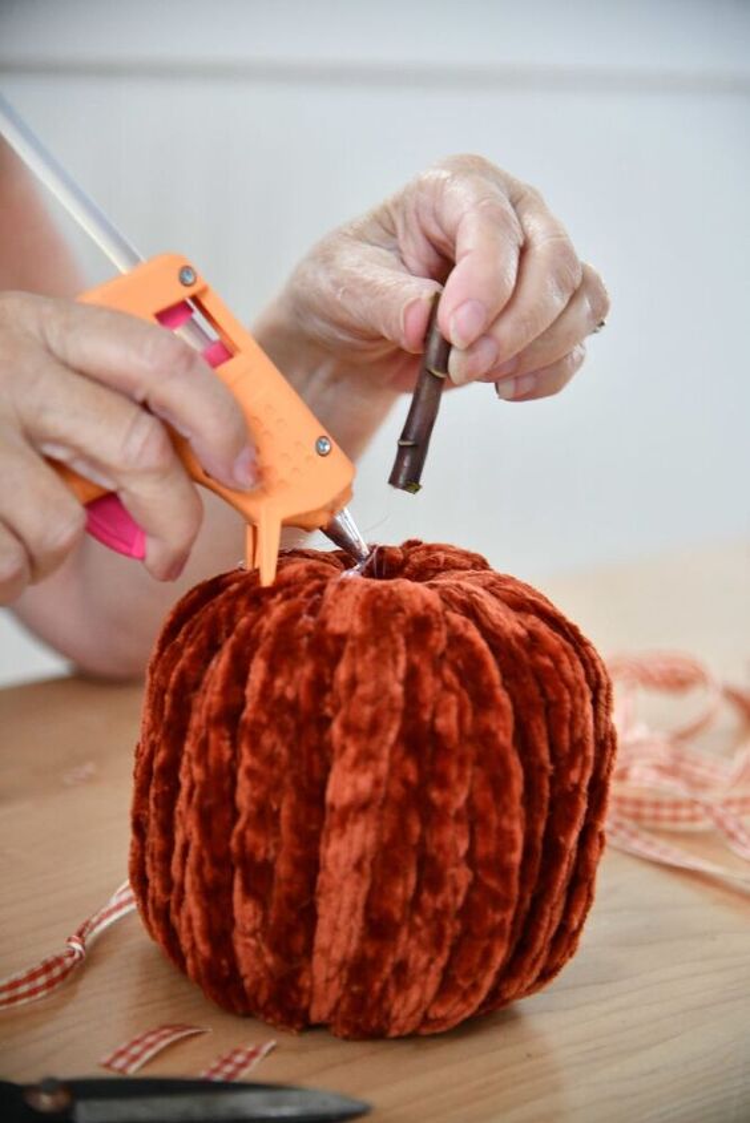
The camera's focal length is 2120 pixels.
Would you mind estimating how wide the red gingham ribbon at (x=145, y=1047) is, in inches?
0.3in
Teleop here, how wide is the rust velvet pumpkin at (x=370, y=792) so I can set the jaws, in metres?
0.157m
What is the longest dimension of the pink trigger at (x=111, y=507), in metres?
0.081m
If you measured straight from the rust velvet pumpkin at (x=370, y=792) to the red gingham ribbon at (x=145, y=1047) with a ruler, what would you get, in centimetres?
11.3cm
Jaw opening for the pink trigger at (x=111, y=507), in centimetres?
1.9cm
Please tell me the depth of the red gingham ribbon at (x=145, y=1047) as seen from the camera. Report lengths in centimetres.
66.4cm
